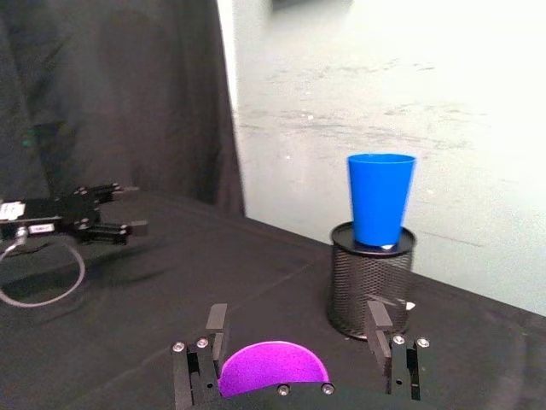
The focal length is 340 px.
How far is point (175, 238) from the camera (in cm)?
60.8
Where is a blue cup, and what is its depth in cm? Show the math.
Location: (380, 198)
Opposite edges: (351, 202), (407, 202)
Apparent size = 407 - 351 = 56 px
True size ≈ 5.1 cm
Distance from the camera = focal length × true size / apparent size = 340 × 5.1 / 56 = 31.0 cm
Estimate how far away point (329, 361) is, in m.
0.313
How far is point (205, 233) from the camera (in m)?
0.625
